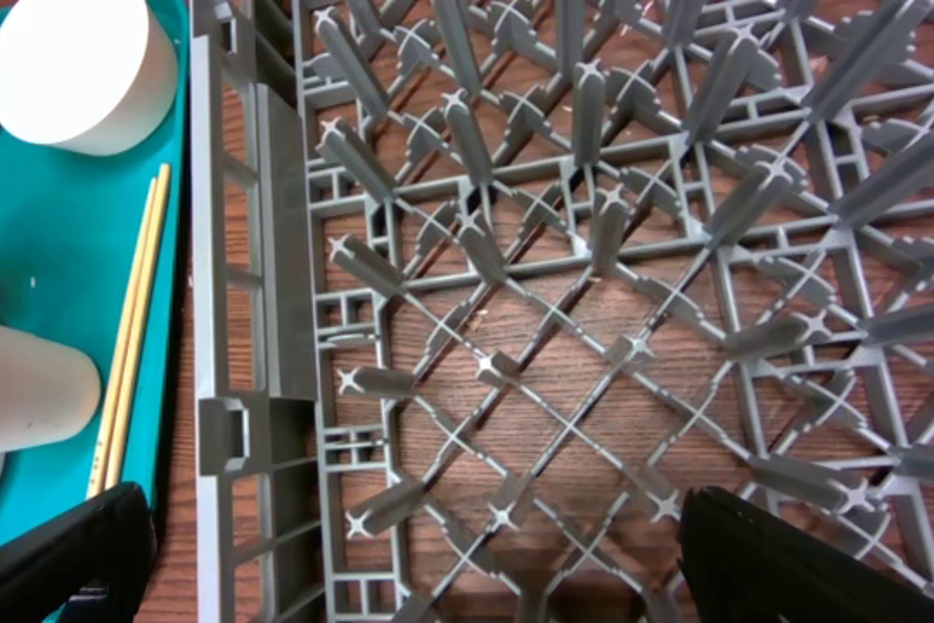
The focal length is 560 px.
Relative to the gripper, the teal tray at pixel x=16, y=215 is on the left.
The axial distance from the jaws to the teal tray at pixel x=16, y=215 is 307 mm.
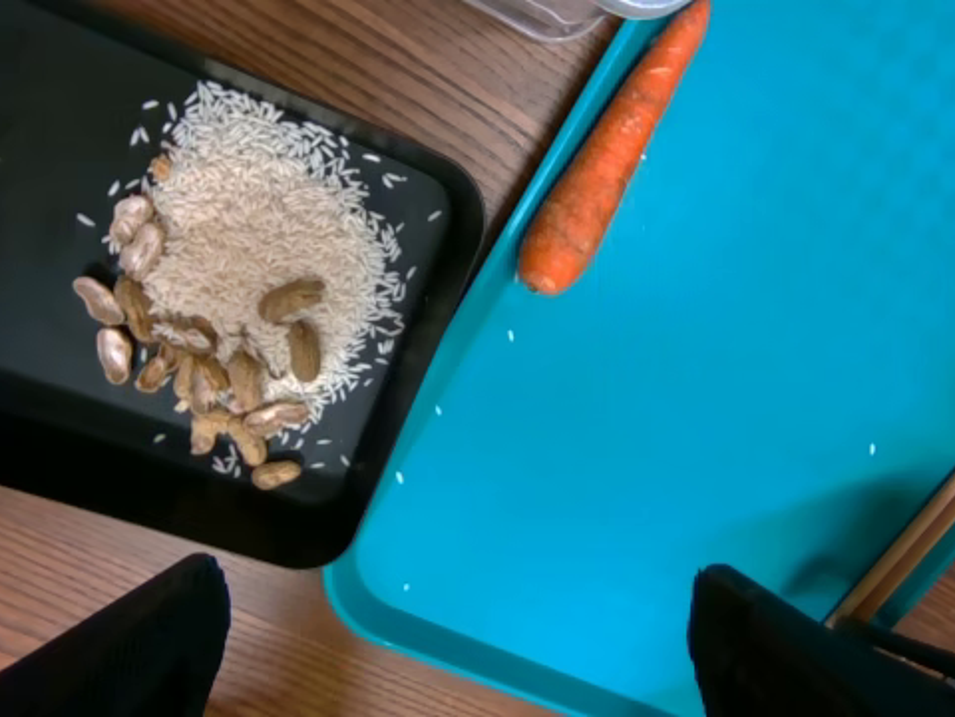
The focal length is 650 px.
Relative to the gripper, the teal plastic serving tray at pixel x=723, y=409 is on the right.
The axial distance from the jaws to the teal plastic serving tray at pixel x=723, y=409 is 203 mm.
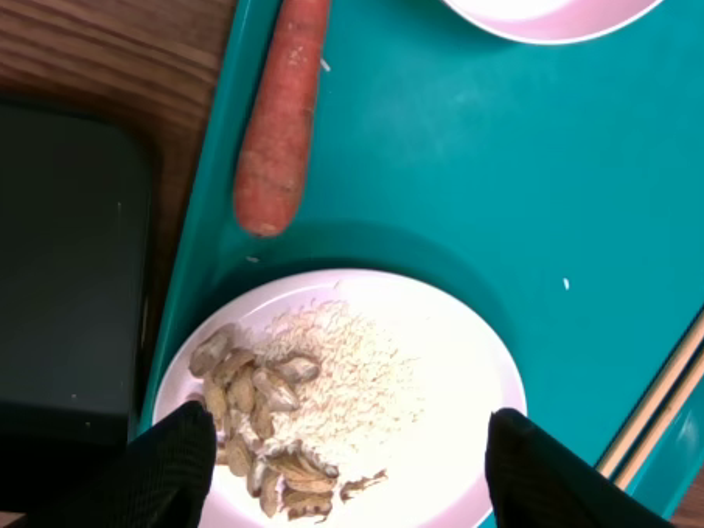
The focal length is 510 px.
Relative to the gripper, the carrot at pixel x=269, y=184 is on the left.
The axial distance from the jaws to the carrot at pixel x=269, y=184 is 123 mm.
